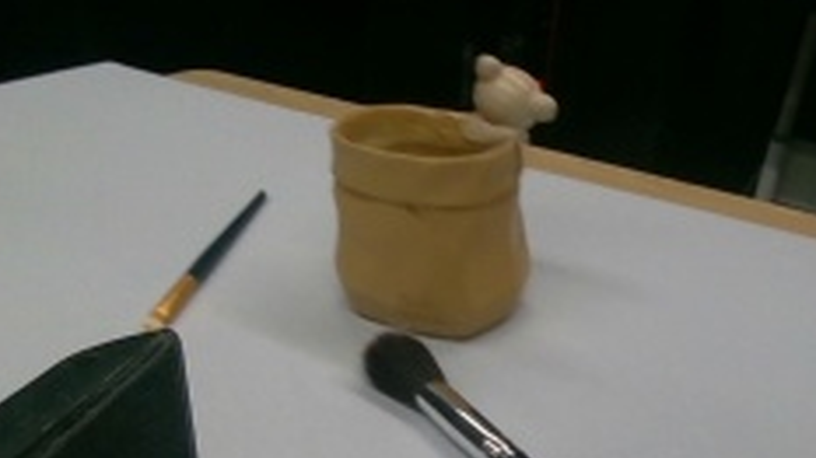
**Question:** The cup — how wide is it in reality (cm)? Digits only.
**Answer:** 7.2

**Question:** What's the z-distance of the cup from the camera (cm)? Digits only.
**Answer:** 29.6

